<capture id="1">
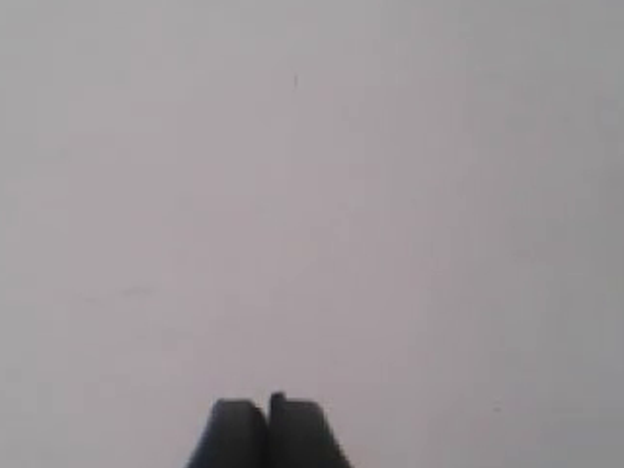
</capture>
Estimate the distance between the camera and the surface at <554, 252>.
~29.1 centimeters
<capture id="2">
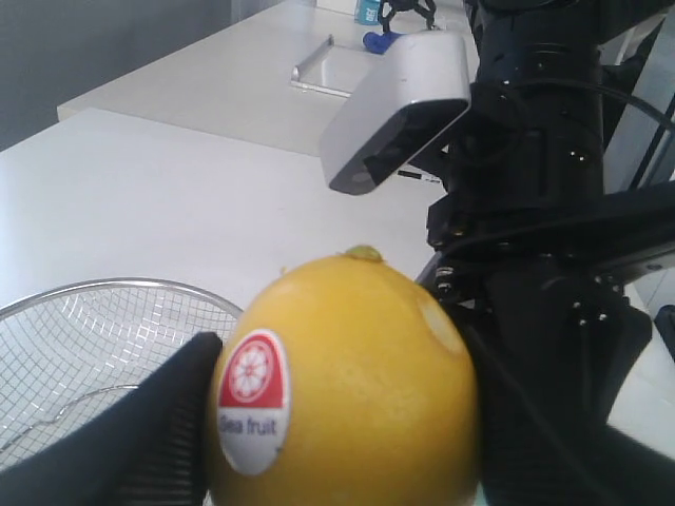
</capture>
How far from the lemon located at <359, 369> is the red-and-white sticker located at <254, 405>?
~1.8 centimeters
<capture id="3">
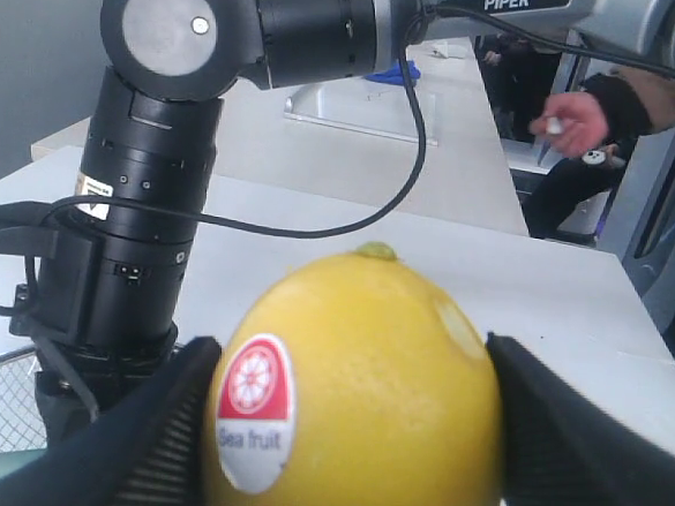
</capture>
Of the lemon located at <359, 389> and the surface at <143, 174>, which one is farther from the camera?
the surface at <143, 174>
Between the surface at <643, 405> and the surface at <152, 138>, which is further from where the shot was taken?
the surface at <643, 405>
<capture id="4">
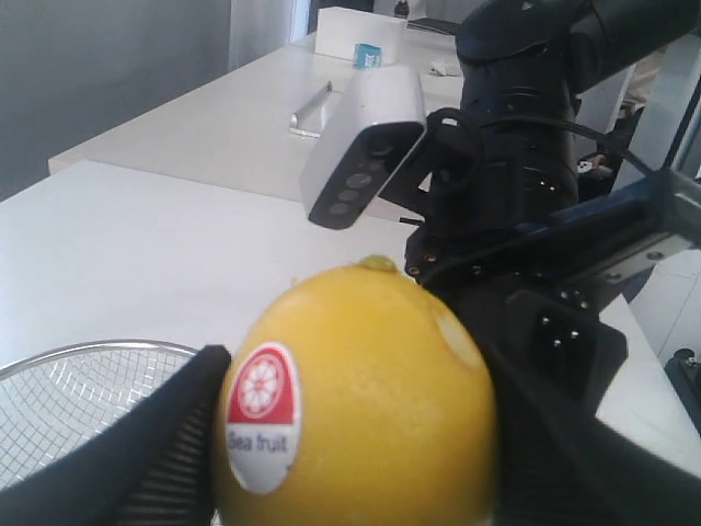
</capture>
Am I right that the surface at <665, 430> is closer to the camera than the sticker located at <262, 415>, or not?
nope
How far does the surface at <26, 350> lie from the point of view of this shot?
~46.1 centimeters
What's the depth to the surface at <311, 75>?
~164.7 centimeters
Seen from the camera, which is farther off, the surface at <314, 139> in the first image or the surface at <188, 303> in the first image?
the surface at <314, 139> in the first image
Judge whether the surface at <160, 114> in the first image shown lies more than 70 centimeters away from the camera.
nope
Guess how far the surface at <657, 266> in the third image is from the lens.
~124.6 centimeters
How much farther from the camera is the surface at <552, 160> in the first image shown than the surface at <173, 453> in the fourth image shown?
23.5 centimeters
